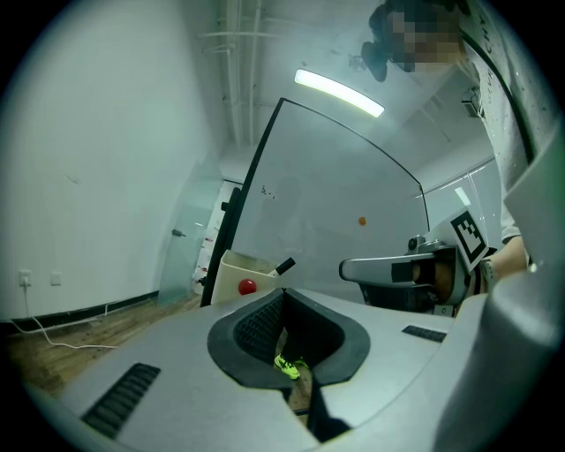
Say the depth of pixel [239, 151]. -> Roughly 2.76 m.
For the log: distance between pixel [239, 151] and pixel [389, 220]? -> Roughly 3.17 m.
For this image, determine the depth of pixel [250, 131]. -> Roughly 2.41 m.
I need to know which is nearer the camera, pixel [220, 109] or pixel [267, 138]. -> Pixel [267, 138].
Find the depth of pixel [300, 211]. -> Roughly 0.41 m.
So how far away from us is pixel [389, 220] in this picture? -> Roughly 0.55 m.
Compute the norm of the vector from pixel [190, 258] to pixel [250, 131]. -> Roughly 2.80 m.
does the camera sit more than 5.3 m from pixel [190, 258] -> No.
